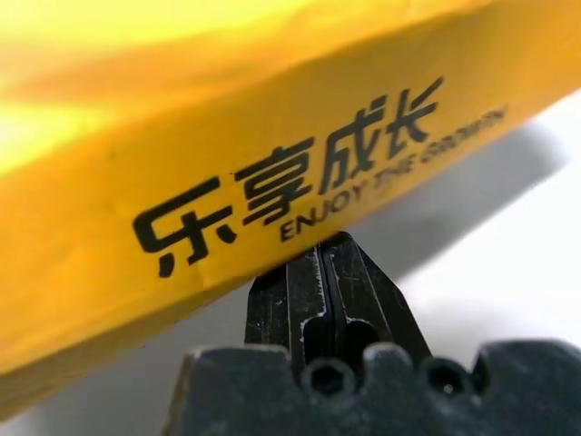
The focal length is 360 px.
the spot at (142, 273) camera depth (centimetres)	6.3
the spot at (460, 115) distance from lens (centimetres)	7.6
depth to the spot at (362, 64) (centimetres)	6.3
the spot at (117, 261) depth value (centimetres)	6.1
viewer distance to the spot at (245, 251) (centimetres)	6.7
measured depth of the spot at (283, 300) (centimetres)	6.8
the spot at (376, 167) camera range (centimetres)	7.2
